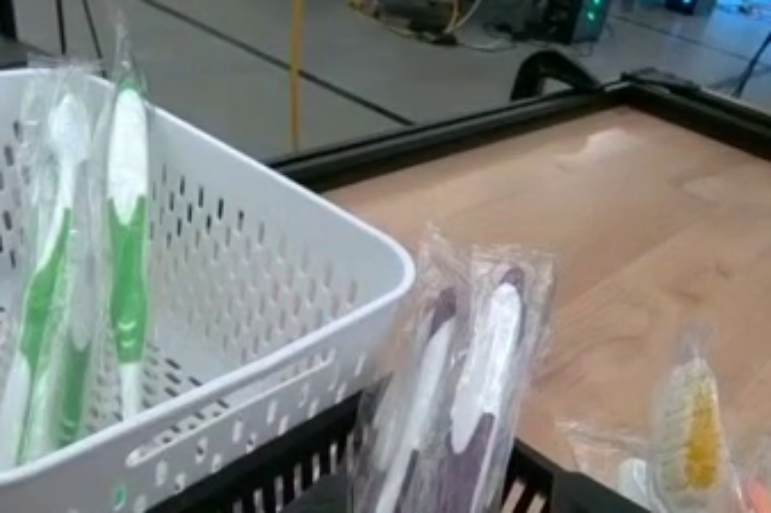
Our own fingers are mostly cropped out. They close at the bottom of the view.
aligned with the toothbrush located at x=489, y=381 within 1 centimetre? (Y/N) N
